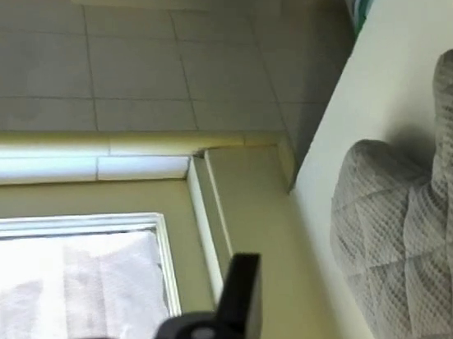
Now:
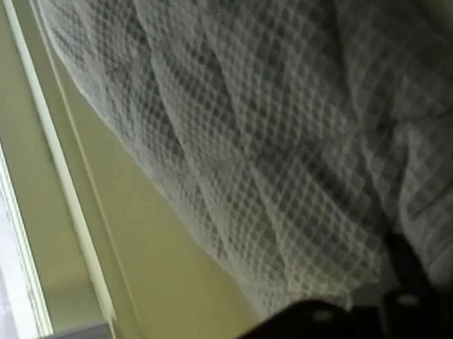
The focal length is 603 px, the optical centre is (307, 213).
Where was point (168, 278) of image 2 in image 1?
out of view
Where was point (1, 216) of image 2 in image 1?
out of view
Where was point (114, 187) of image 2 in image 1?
out of view
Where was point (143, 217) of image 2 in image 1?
out of view
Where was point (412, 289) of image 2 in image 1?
on the gripper
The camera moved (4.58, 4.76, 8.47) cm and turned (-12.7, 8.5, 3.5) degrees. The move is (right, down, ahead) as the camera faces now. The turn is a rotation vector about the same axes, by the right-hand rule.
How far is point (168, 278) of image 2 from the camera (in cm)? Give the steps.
Match in image 1: out of view, so can't triangulate
Depth ~ 45.6 cm
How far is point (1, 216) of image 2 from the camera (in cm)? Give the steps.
Match in image 1: out of view, so can't triangulate
Depth ~ 50.1 cm
